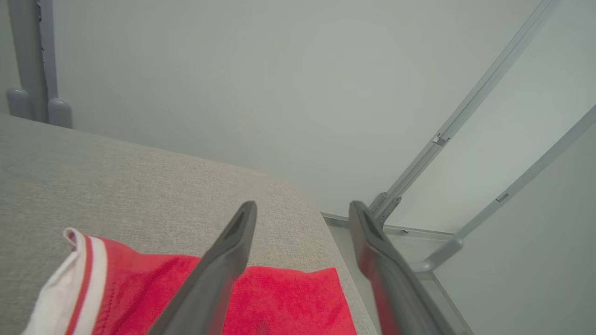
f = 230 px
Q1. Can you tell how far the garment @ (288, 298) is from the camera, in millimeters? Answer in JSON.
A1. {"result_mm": 204}

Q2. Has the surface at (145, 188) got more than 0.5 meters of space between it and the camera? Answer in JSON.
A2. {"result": false}

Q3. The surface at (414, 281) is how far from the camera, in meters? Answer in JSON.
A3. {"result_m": 0.067}

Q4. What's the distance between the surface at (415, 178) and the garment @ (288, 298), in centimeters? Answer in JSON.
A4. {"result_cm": 74.6}

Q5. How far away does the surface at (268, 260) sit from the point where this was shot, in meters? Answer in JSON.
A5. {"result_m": 0.234}

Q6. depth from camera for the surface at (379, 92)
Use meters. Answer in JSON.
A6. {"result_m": 0.605}

